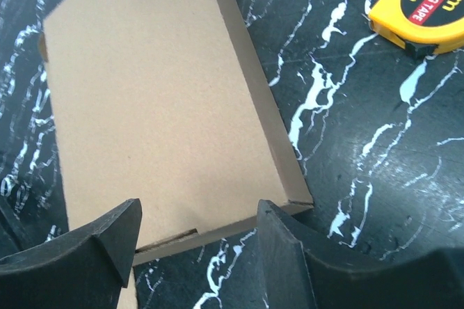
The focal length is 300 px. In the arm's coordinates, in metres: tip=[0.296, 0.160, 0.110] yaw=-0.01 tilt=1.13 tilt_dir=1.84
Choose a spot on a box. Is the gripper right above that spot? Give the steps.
Box: at (172, 137)
Where the gripper would land: (226, 208)
Error right in the picture ≈ -0.040 m
Error up in the picture ≈ 0.049 m
Picture right, in the arm's axes = (cos(yaw), sin(yaw)) = (cos(-0.01), sin(-0.01)) = (1.000, -0.010)
Picture up, in the arm's axes = (-sin(yaw), cos(yaw)) = (0.010, 1.000)
Move = error right × picture right + error up × picture up = -0.040 × (1.000, -0.010) + 0.049 × (0.010, 1.000) = (-0.040, 0.049) m
Target = tip + move = (0.296, 0.160) + (-0.040, 0.049) = (0.256, 0.209) m
Length of the move = √((-0.040)² + 0.049²) = 0.063 m
Lined up (within 0.02 m)? 0.063 ≥ 0.02, so no
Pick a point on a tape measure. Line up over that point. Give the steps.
Tape measure: at (430, 26)
Where the gripper would land: (226, 208)
Error right in the picture ≈ 0.114 m
Error up in the picture ≈ 0.101 m
Picture right, in the arm's axes = (cos(yaw), sin(yaw)) = (cos(-0.01), sin(-0.01)) = (1.000, -0.010)
Picture up, in the arm's axes = (-sin(yaw), cos(yaw)) = (0.010, 1.000)
Move = error right × picture right + error up × picture up = 0.114 × (1.000, -0.010) + 0.101 × (0.010, 1.000) = (0.115, 0.100) m
Target = tip + move = (0.296, 0.160) + (0.115, 0.100) = (0.411, 0.260) m
Length of the move = √(0.115² + 0.100²) = 0.152 m
Lined up before the move (within 0.02 m)? 0.152 ≥ 0.02, so no
